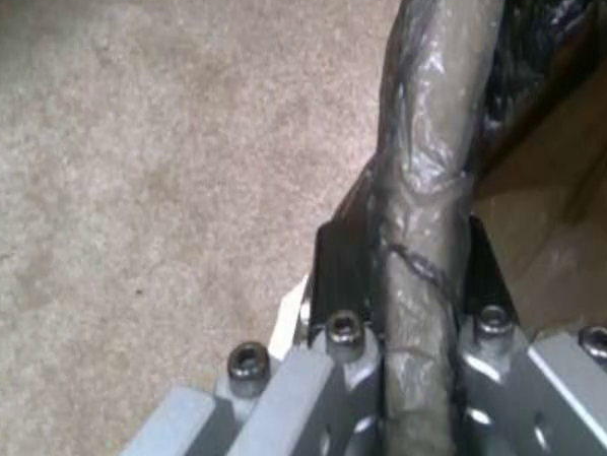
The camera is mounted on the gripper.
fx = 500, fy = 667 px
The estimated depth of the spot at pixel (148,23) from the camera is 0.632 m.
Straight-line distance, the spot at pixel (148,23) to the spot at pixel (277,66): 0.176 m.
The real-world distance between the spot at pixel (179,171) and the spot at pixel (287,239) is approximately 0.129 m.
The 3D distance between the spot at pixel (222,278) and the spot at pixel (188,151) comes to 0.129 m.
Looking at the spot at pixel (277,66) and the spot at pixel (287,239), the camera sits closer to the spot at pixel (287,239).
